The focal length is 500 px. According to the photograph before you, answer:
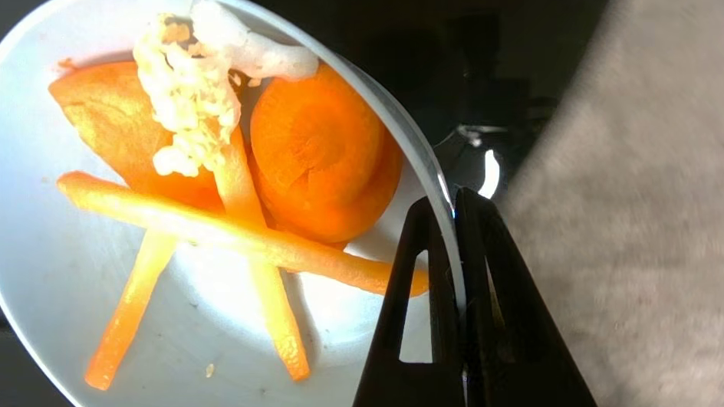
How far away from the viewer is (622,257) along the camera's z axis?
666 mm

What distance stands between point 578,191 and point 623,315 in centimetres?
20.9

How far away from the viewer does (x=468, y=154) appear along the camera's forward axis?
10.94 inches

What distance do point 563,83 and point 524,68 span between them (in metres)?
0.022

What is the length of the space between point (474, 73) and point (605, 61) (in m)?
0.456

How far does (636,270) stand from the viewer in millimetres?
667

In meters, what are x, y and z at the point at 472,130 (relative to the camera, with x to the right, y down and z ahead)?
(0.062, -0.040, 0.273)

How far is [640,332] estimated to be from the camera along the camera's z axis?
27.33 inches

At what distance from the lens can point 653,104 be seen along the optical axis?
1.988 feet

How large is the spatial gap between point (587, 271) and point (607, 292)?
0.045 meters

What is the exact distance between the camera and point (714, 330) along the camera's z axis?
26.35 inches

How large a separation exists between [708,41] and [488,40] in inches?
19.51

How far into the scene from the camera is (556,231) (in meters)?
0.675

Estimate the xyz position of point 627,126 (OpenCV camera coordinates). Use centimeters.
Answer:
(34.9, -10.1, 61.9)

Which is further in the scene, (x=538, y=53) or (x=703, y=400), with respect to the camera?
(x=703, y=400)

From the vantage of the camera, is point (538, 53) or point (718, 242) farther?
point (718, 242)

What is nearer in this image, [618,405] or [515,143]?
[515,143]

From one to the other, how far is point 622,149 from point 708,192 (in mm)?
132

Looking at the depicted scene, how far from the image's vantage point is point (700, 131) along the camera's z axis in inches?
23.59

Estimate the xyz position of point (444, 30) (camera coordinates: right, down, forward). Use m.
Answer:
(0.044, -0.091, 0.261)

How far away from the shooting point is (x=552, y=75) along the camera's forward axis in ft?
0.835
